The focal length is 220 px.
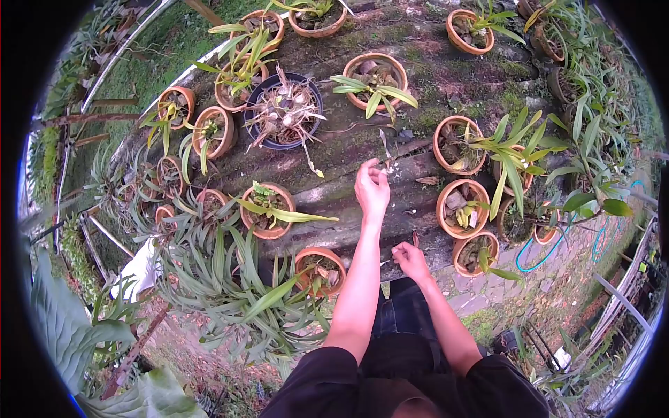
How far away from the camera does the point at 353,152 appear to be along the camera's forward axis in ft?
1.866

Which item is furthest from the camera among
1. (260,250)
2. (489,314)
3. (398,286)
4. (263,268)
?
(489,314)

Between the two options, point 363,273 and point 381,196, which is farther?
point 381,196

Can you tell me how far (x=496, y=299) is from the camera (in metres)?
1.326

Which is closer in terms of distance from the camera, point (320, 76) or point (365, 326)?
point (365, 326)

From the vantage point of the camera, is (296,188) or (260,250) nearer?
(296,188)

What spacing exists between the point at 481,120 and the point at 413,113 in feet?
0.734

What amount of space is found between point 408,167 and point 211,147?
553 millimetres

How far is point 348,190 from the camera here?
58.9cm

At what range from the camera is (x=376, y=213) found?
45.1 centimetres

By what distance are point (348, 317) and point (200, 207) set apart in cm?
44.2

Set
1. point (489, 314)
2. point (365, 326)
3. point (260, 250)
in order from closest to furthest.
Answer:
point (365, 326)
point (260, 250)
point (489, 314)

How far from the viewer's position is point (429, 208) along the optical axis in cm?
59.3

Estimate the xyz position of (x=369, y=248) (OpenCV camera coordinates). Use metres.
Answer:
(0.046, 0.071, 0.437)

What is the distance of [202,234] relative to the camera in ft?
1.610

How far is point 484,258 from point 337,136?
50.9 cm

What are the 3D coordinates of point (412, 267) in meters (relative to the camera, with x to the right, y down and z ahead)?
(0.167, 0.137, 0.522)

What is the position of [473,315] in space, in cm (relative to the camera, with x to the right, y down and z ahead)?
(102.7, 82.5, 137.9)

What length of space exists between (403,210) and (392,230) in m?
0.066

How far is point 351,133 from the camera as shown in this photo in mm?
548

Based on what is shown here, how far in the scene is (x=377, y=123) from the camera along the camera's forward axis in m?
0.548

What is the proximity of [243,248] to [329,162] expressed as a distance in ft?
1.050

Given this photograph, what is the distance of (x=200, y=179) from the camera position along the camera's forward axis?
59.4 cm
